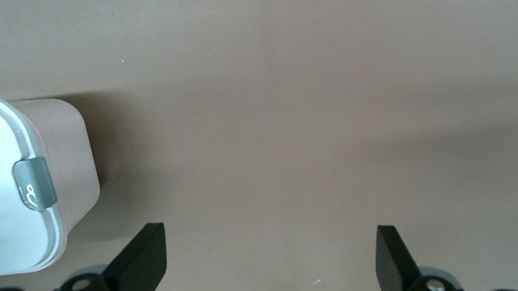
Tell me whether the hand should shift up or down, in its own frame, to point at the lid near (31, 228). down
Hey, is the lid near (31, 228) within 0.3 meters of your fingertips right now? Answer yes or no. no
